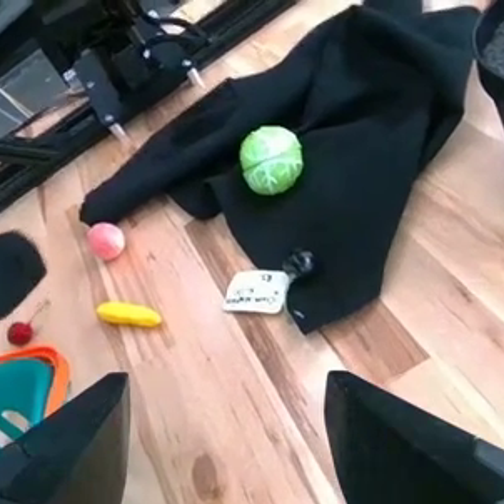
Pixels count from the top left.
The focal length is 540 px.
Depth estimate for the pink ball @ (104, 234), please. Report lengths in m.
0.497 m

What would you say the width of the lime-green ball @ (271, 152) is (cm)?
4.8 cm

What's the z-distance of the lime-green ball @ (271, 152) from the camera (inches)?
16.6 in

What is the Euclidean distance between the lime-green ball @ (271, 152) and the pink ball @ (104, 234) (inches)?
6.6 in

